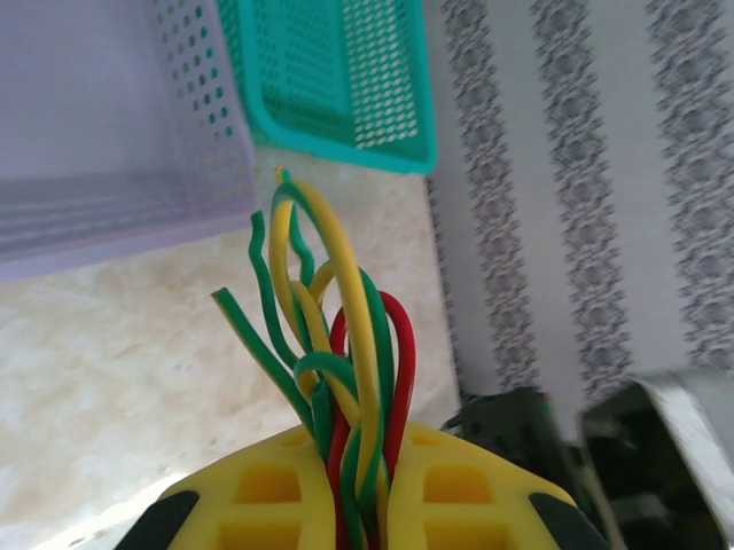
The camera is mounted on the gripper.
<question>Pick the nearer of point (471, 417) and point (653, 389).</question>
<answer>Point (653, 389).</answer>
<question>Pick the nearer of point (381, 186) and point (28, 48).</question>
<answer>Point (28, 48).</answer>
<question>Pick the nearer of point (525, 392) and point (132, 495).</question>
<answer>Point (525, 392).</answer>
